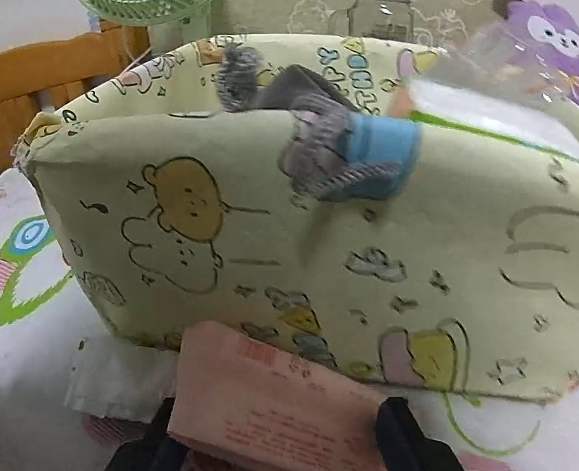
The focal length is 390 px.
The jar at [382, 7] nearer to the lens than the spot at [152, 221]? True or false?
False.
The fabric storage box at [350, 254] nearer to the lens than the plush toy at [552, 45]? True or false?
True.
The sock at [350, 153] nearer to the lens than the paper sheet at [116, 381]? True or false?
True.
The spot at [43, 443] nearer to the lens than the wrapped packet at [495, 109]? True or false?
False.
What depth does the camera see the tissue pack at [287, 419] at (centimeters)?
10.0
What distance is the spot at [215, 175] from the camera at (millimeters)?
88
